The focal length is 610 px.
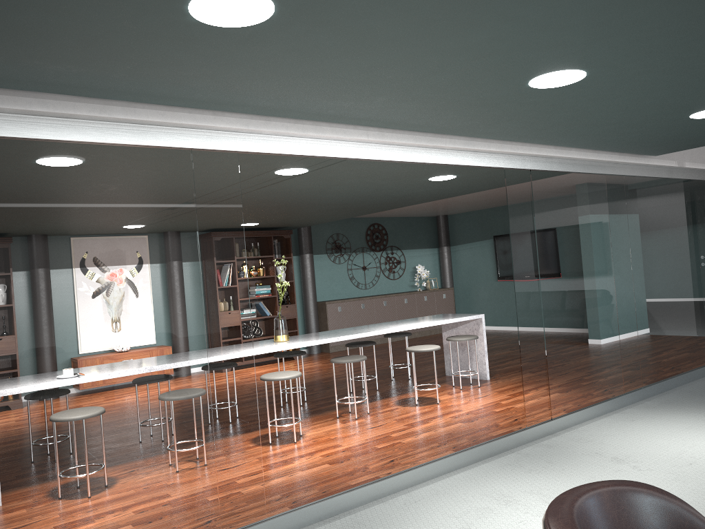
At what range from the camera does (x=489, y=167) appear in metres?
4.09

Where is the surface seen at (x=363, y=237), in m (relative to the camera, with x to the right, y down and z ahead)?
(0.20, -0.48, 10.89)

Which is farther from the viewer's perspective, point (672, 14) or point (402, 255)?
point (402, 255)

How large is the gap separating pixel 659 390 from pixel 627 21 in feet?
13.2

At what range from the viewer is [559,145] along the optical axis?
4.37 metres

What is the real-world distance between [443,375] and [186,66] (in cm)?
543

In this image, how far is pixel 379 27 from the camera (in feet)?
6.51

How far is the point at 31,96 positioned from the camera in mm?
2351

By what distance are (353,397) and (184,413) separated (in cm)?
288

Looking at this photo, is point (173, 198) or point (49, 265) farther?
point (173, 198)

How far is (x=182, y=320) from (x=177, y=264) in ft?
0.84

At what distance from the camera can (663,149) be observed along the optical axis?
492 centimetres

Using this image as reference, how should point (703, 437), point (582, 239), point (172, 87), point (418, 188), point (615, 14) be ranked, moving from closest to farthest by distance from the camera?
1. point (615, 14)
2. point (172, 87)
3. point (703, 437)
4. point (582, 239)
5. point (418, 188)

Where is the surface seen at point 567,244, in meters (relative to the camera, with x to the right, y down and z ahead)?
(1.62, -0.15, 4.58)

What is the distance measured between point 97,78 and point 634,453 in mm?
3578

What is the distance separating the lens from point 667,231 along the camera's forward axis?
5530mm

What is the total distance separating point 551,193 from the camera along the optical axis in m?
4.50

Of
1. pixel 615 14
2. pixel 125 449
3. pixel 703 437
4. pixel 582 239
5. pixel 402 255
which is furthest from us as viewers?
pixel 402 255

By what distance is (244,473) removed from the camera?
2.90m

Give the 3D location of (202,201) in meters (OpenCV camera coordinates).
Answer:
(-0.70, -0.29, 2.85)

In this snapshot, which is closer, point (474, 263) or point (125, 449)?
point (125, 449)

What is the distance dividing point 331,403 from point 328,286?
4.56 metres

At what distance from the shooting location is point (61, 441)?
95.5 inches
